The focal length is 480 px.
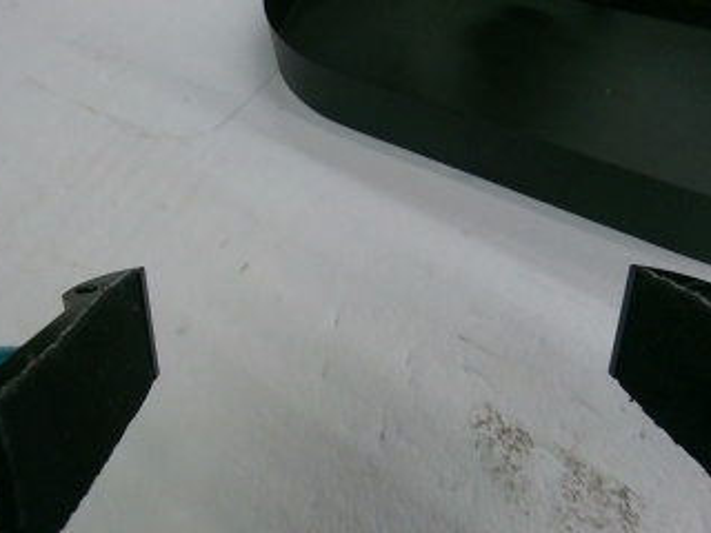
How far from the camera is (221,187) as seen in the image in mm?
206

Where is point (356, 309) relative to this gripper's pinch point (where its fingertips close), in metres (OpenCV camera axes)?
(-0.003, 0.009, 0.061)

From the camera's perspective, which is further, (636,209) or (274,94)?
(274,94)

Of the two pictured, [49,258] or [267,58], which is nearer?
[49,258]

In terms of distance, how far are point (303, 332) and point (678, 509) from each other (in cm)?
12.1

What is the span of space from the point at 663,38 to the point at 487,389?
0.200 m

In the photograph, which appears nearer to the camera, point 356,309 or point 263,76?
point 356,309

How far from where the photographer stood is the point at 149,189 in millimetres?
207

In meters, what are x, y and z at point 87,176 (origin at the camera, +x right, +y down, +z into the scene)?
(-0.122, -0.041, 0.213)

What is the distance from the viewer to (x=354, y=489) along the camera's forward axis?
144 millimetres

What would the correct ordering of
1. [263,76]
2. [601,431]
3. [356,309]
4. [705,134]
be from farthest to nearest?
[263,76] > [705,134] > [356,309] > [601,431]

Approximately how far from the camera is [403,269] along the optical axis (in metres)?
0.181

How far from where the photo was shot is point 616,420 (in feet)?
0.495

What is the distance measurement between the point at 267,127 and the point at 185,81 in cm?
5.9

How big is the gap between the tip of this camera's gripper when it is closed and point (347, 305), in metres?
0.063

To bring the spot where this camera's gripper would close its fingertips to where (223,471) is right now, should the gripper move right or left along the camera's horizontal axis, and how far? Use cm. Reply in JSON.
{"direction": "left", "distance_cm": 4.4}

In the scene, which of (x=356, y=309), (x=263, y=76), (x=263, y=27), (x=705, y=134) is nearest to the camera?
(x=356, y=309)

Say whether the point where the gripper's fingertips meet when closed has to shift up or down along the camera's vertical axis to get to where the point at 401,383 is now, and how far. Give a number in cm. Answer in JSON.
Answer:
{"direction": "down", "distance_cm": 3.2}

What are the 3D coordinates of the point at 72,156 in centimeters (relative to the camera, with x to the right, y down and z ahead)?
(-13.4, -5.2, 22.0)

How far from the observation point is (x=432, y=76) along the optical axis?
0.234 meters

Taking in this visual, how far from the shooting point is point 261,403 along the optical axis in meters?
0.158

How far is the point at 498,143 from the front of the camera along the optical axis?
183 mm

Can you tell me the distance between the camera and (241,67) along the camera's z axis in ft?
0.809

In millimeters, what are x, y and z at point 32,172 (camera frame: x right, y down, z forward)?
(-151, -44, 216)

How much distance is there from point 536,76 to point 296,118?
0.114m

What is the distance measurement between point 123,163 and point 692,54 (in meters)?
0.269

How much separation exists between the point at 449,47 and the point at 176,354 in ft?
0.639
